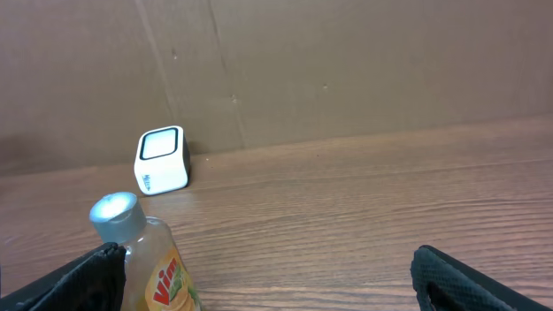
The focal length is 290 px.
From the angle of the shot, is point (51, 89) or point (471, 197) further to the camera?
point (51, 89)

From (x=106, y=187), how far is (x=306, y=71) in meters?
0.479

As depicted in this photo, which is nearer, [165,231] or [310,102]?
[165,231]

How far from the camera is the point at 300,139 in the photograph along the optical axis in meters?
0.631

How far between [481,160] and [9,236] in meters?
0.798

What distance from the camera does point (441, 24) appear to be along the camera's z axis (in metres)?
0.500

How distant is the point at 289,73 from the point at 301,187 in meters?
0.239

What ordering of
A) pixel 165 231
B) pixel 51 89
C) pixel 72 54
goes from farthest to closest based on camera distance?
pixel 51 89
pixel 72 54
pixel 165 231

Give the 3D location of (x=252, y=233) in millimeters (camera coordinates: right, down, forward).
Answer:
(-32, 106, 389)

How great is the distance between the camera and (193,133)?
65.7 cm

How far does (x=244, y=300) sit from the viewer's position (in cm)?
29.7

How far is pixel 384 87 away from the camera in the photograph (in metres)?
0.561

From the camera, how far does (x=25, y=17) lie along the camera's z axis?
58.7 centimetres

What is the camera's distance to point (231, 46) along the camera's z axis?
560mm

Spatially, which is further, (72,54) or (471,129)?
(72,54)

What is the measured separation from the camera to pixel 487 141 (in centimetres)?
49.7

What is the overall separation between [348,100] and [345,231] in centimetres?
30.8

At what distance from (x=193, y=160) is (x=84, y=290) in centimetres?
59.2

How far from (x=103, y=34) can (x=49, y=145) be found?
13.91 inches

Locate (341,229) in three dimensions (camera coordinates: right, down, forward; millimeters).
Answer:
(82, 94, 367)

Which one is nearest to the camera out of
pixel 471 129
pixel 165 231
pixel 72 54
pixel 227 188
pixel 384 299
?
pixel 165 231

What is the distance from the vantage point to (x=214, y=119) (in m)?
0.636

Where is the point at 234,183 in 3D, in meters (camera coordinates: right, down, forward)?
(-0.075, 0.050, 0.520)
